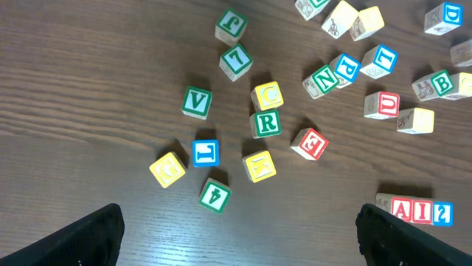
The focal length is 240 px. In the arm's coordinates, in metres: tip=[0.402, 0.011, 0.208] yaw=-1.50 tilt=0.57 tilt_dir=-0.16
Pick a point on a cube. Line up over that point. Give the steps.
Cube: pixel (443, 18)
Where the gripper would land: (213, 178)
Gap right in the picture ≈ 0.314 m
Gap up in the picture ≈ 0.221 m
Picture right, in the arm's axes = (cos(yaw), sin(yaw)) = (cos(-1.50), sin(-1.50)) = (0.071, -0.997)
Picture up, in the arm's axes = (-sin(yaw), cos(yaw)) = (0.997, 0.071)
Move = gap right * picture right + gap up * picture up = 0.314 * (0.071, -0.997) + 0.221 * (0.997, 0.071) = (0.243, -0.297) m
Target = tip + move = (0.402, 0.011) + (0.243, -0.297) = (0.645, -0.286) m
Distance to move = sqrt(0.243^2 + (-0.297)^2) = 0.384 m
Lined up already (within 0.02 m)? 0.384 >= 0.02, so no
